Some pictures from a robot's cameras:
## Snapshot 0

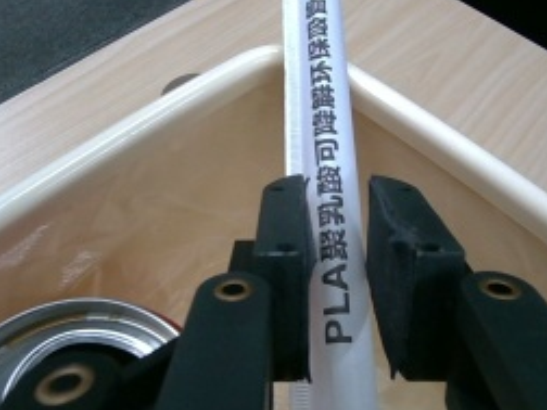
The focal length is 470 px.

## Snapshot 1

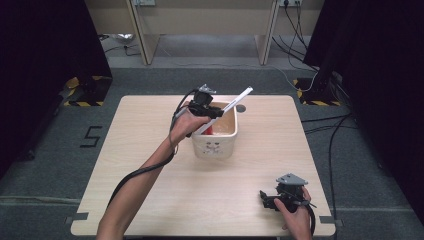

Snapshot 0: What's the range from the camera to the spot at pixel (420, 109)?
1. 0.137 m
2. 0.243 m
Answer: 1. 0.137 m
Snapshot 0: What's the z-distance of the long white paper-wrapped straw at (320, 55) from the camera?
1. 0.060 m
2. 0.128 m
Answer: 2. 0.128 m
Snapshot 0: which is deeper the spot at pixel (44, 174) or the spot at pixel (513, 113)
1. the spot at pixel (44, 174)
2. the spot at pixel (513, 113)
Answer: 2. the spot at pixel (513, 113)
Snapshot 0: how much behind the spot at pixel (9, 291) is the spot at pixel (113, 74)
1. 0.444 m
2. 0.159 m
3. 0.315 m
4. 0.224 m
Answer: 4. 0.224 m
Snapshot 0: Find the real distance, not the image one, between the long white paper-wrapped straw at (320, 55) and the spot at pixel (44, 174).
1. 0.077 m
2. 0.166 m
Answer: 1. 0.077 m
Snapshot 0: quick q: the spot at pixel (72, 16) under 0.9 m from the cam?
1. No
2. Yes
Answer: 1. No
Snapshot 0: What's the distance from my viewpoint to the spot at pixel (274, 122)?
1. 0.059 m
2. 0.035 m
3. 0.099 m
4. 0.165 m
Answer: 4. 0.165 m
